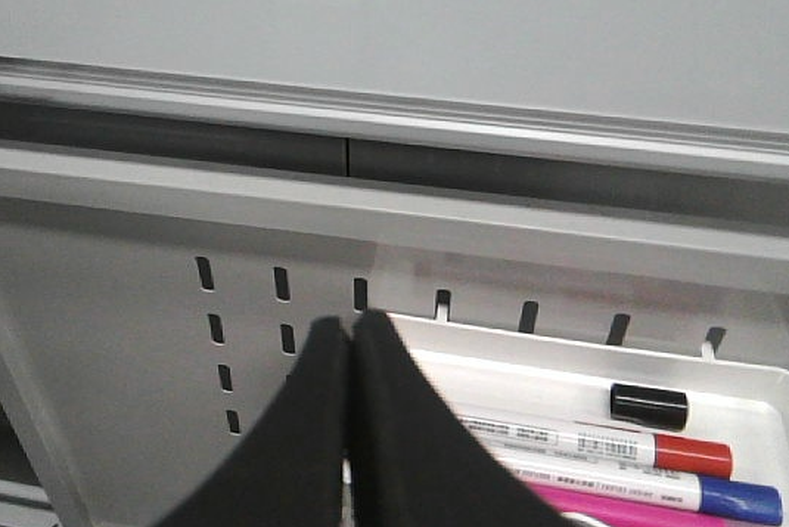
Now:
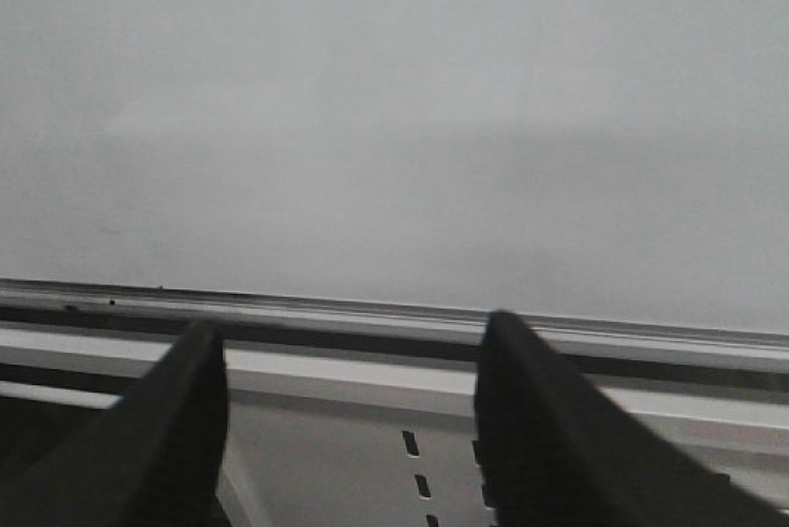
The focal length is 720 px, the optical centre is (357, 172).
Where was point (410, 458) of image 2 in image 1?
[204, 292]
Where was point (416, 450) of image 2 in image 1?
[211, 283]
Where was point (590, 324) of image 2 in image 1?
[413, 104]
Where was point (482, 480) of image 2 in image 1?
[282, 317]
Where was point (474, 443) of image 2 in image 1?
[275, 269]
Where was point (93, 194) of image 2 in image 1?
out of view
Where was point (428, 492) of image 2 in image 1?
[222, 336]
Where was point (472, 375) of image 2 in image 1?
[279, 179]
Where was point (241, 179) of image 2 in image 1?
out of view
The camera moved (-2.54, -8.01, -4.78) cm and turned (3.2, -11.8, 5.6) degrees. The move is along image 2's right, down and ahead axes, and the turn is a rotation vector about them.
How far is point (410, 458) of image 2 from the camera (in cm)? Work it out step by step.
In image 1: (204, 292)
Lens distortion: small
With the camera's turn undone = (204, 292) rotated by (-3.2, 11.8, -5.6) degrees = (368, 338)
Shift in y = 338 − 458 = -120 px
Pixels from centre = 338 − 172 = 166 px
Depth = (focal length × move down − pixels from centre × move ahead) / shift = (720 × (-8.01) − 166 × (-4.78)) / (-120) = (-5767.2 − (-793.48)) / (-120) = -4973.72 / (-120) = 41.4 cm
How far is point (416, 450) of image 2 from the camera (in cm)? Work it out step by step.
In image 1: (211, 283)
Lens distortion: small
With the camera's turn undone = (211, 283) rotated by (-3.2, 11.8, -5.6) degrees = (374, 329)
Shift in y = 329 − 450 = -121 px
Pixels from centre = 329 − 172 = 157 px
Depth = (focal length × move down − pixels from centre × move ahead) / shift = (720 × (-8.01) − 157 × (-4.78)) / (-121) = (-5767.2 − (-750.46)) / (-121) = -5016.74 / (-121) = 41.5 cm
